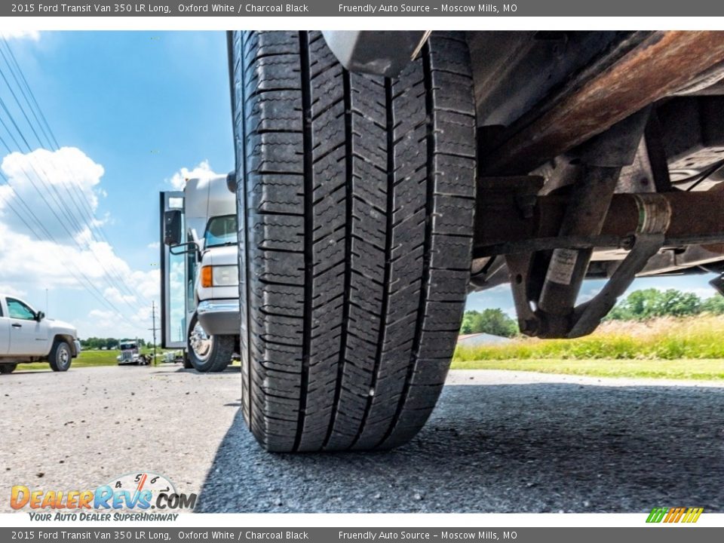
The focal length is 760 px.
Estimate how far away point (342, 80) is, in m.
0.772
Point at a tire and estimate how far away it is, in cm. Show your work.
Position in the image: (351, 237)
Opposite edges: (320, 35), (342, 448)
Apparent size = √((342 − 320)² + (448 − 35)²) = 414 px
Physical size ≈ 43.0 cm
Depth = focal length × physical size / apparent size = 760 × 43.0 / 414 = 78.9 cm
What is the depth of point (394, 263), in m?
0.790
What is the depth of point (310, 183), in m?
0.772
